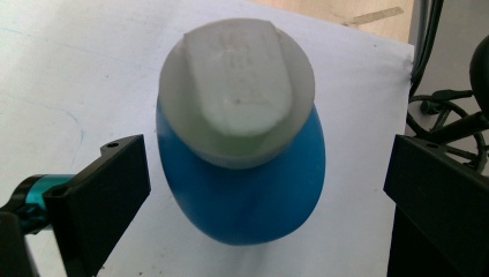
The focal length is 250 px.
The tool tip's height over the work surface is 130 millimetres.
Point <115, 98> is 0 millimetres above the work surface.
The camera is 239 millimetres above the work surface.
